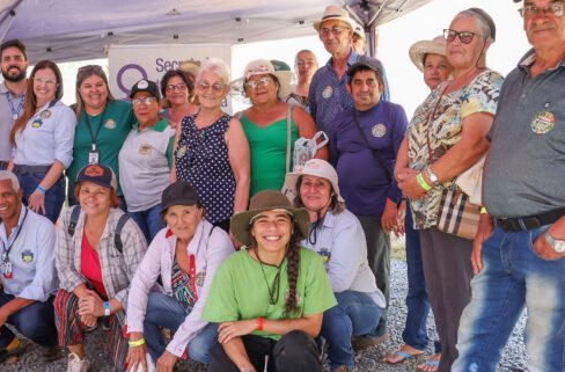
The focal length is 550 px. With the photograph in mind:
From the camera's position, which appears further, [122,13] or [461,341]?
[122,13]

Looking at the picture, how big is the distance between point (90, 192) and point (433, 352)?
7.89ft

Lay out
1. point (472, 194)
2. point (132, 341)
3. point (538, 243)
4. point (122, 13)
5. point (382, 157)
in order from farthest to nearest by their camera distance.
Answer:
1. point (122, 13)
2. point (382, 157)
3. point (132, 341)
4. point (472, 194)
5. point (538, 243)

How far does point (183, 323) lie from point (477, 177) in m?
1.59

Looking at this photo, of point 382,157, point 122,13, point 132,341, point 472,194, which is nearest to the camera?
point 472,194

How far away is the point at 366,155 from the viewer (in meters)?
3.51

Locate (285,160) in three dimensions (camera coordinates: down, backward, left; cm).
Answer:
(-16, -355, -1)

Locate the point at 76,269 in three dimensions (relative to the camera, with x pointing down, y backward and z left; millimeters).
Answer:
(526, -3353, 1296)

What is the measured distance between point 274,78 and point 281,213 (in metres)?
1.20

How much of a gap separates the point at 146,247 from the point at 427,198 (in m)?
1.70

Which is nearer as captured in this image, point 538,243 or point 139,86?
point 538,243

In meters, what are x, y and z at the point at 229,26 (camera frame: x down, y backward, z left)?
(-2.10, -7.31, 0.71)

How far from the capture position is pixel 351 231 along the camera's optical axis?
3.24m

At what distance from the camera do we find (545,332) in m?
2.14

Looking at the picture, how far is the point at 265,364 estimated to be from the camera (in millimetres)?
2714

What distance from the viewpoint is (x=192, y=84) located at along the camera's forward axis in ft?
15.2

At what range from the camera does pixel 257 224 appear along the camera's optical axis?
2712 millimetres

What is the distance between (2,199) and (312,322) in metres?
2.11

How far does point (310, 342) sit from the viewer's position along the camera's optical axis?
269 centimetres

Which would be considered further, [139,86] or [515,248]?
[139,86]

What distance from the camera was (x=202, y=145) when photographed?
3462 millimetres

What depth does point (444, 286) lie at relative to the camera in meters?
2.71

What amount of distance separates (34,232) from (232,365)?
1.69 meters
